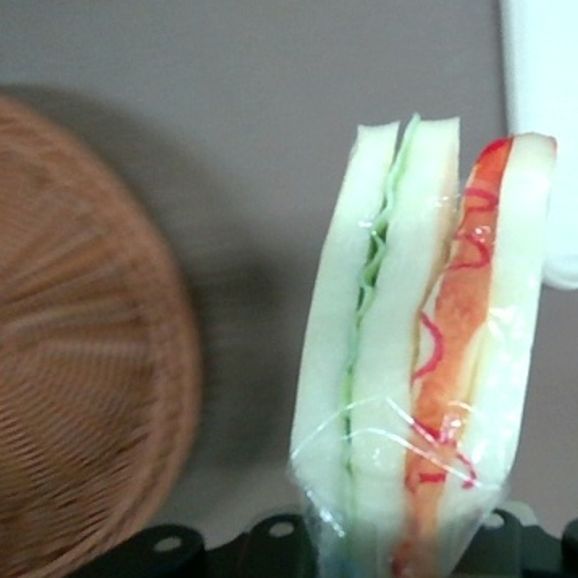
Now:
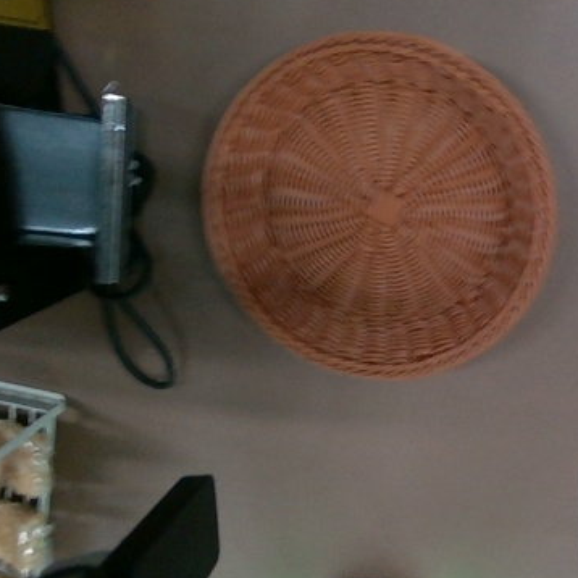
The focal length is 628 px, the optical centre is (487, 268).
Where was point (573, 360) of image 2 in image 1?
hidden
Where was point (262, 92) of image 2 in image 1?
out of view
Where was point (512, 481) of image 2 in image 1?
out of view
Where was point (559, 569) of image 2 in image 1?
out of view
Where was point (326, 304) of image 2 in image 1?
out of view
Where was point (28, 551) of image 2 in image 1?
out of view
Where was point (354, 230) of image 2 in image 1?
out of view
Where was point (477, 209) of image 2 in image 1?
[102, 306]
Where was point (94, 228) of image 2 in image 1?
out of view
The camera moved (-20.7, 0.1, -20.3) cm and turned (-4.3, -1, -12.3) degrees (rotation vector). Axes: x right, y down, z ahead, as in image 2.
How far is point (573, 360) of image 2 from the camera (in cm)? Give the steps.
Same point in image 1: hidden, so can't triangulate
Estimated depth ~ 62.2 cm
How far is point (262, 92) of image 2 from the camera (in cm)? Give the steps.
Same point in image 1: out of view, so can't triangulate
Estimated depth ~ 51.6 cm
